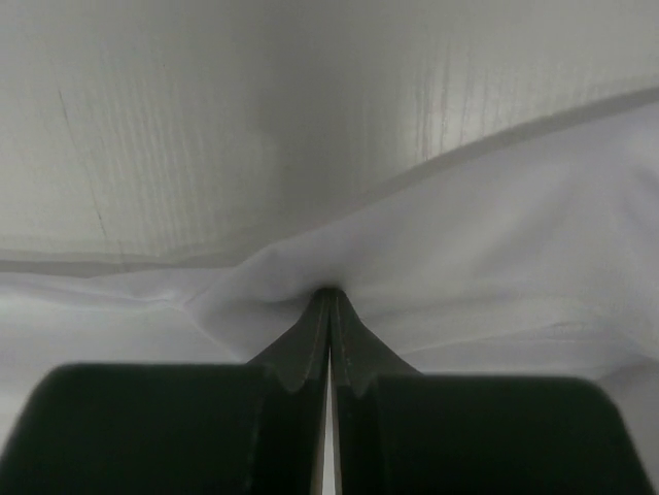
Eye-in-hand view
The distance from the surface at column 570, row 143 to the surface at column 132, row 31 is 5.2in.
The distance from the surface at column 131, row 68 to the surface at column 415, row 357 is 5.6in.
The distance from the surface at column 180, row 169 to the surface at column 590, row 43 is 5.0in.
